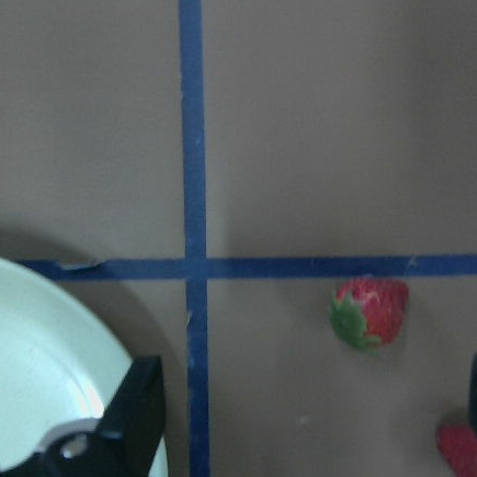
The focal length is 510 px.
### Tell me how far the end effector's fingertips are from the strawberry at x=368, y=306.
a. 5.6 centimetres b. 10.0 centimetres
a

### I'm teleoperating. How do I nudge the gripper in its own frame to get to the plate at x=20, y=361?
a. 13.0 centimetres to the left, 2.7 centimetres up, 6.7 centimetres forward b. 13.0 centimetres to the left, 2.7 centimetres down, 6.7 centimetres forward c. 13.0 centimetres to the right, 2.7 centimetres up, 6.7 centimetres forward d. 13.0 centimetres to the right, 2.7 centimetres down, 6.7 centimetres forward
b

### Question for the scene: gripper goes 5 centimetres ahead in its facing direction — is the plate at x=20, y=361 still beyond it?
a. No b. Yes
b

